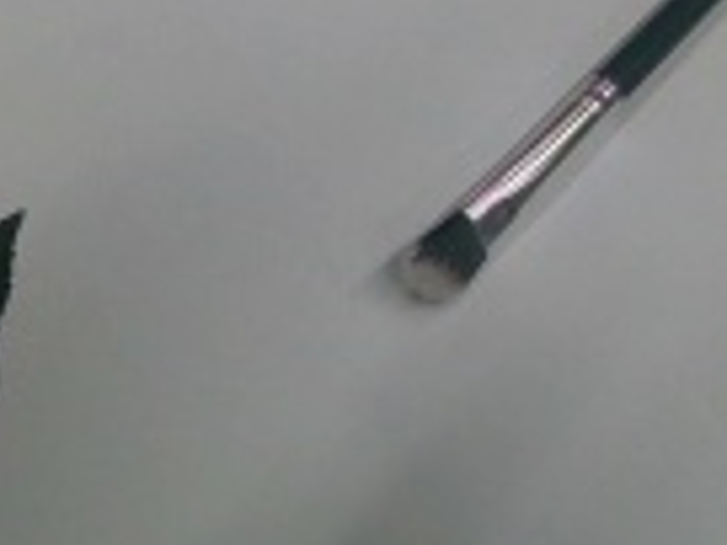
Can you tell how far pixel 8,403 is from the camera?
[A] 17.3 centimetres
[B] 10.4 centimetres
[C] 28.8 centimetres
[A]
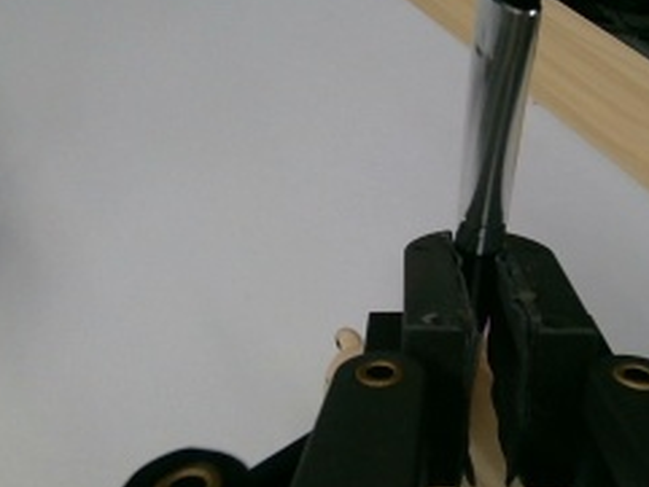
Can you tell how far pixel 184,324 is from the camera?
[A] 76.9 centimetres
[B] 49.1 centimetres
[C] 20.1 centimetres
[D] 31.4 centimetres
[D]
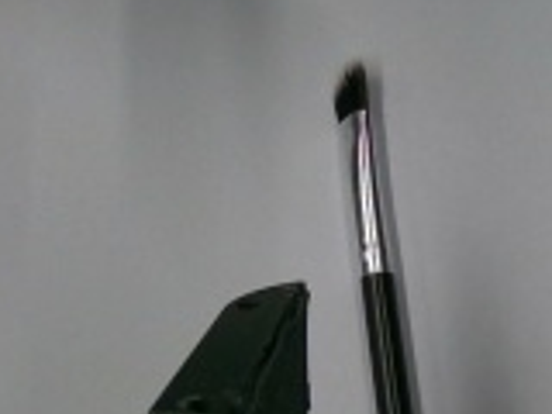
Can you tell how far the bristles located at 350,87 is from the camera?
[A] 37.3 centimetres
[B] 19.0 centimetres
[B]
